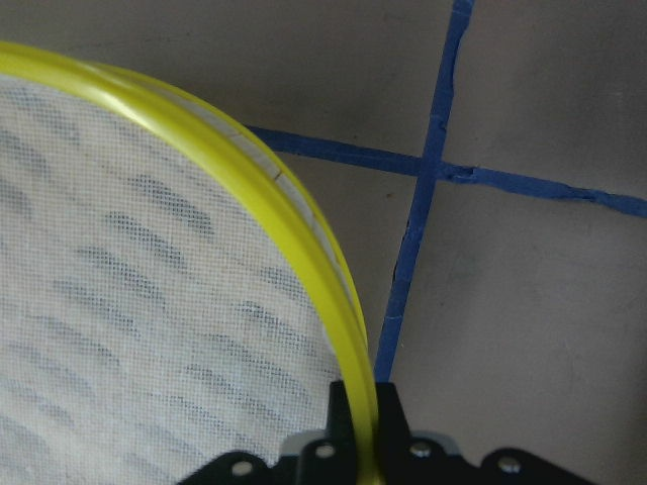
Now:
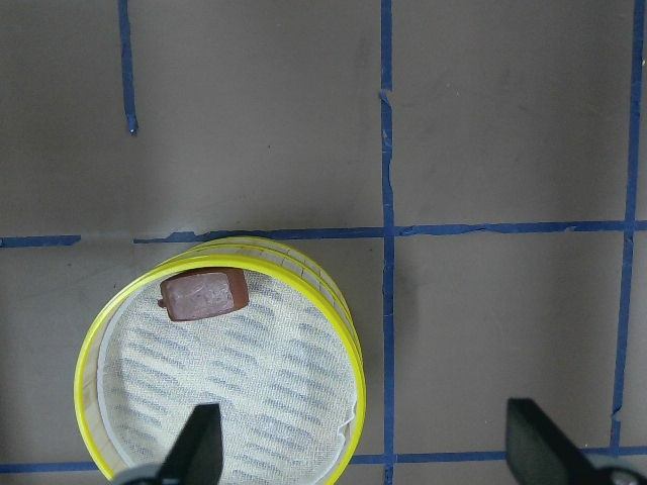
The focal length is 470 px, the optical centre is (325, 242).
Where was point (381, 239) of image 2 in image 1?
[412, 180]
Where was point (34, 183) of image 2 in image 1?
out of view
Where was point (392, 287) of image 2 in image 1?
[413, 270]
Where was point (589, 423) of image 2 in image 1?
out of view
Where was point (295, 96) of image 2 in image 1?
out of view
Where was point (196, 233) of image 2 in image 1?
hidden
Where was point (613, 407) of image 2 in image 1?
out of view
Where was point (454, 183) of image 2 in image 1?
[566, 102]
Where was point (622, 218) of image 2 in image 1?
out of view
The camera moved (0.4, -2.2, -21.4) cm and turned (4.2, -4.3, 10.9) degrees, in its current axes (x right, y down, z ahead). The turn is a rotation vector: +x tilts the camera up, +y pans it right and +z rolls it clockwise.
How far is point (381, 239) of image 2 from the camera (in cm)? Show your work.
Same point in image 1: (412, 180)
Lens distortion: small
Without the rotation = (412, 180) rotated by (-4.2, 4.3, -10.9) degrees = (438, 195)
Disparity in x = 438 − 381 = 57 px
Pixels from centre = 438 − 325 = 113 px
Depth = (focal length × move right − pixels from centre × move ahead) / disparity = (470 × 0.4 − 113 × (-21.4)) / 57 = (188 − (-2418.2)) / 57 = 2606.2 / 57 = 45.7 cm
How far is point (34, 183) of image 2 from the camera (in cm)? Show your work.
Same point in image 1: out of view, so can't triangulate
Depth by eye ≈ 45.0 cm
